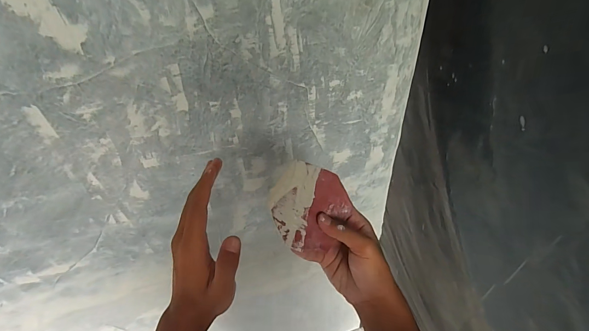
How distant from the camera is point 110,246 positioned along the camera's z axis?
517 millimetres

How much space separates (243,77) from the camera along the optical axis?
0.42 meters

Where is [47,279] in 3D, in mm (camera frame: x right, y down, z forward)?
(-418, 192, 513)

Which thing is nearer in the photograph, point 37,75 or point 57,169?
point 37,75

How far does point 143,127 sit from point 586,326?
673 millimetres

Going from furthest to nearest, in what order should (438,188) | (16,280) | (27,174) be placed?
(438,188)
(16,280)
(27,174)

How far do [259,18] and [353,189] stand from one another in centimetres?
37.0

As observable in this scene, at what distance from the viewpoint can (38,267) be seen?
1.623 ft

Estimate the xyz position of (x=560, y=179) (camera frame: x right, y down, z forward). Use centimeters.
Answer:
(34.8, 1.9, 40.4)

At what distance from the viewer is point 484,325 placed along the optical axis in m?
0.68

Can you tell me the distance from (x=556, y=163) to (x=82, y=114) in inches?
24.25

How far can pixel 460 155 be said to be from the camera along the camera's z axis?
571 millimetres

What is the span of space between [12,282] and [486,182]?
0.81 metres

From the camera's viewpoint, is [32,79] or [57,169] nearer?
[32,79]

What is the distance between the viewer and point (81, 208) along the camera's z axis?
0.46 meters

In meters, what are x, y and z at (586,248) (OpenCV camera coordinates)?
(0.371, 0.106, 0.393)

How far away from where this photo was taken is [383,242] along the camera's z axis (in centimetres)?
127.7

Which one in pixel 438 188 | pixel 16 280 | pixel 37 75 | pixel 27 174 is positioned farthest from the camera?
pixel 438 188

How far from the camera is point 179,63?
39.0 cm

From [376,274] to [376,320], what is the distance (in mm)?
60

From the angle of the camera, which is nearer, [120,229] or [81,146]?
[81,146]

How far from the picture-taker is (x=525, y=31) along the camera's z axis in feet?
1.27

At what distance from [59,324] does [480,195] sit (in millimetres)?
838
